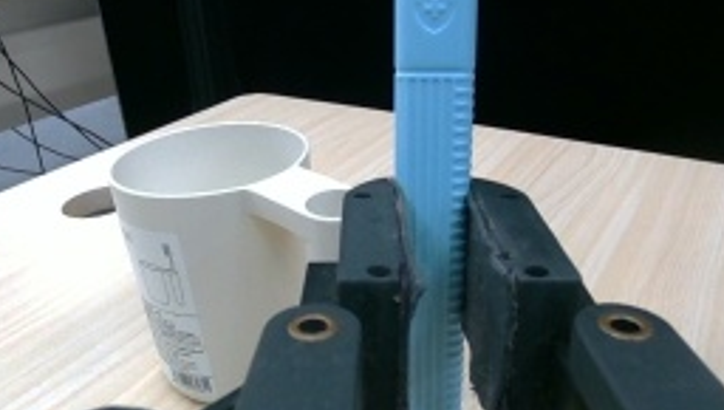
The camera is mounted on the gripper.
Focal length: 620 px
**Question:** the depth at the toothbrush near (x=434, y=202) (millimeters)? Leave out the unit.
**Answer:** 87

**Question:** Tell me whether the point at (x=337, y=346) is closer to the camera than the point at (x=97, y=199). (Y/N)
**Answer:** Y

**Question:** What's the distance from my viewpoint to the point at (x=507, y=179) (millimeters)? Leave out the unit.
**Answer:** 428

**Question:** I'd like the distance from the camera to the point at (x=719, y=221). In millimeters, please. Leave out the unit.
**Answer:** 362

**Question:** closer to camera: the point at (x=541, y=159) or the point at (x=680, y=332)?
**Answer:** point at (x=680, y=332)

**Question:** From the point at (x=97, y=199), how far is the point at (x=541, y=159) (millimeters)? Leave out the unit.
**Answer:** 321

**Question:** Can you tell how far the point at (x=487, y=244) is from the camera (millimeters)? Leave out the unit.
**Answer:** 77

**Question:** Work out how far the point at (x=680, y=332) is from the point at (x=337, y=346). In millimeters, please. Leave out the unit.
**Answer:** 265

